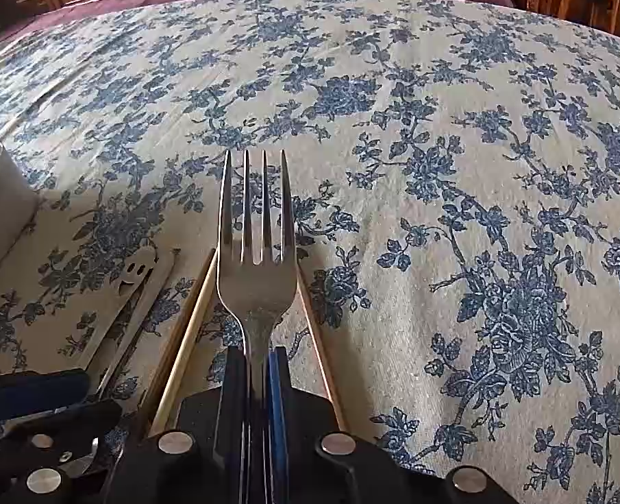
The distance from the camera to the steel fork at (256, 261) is 143 mm.
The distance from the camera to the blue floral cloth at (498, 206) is 228 mm.
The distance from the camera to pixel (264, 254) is 145 mm.
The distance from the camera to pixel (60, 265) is 227 mm.
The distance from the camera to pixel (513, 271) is 200 mm.
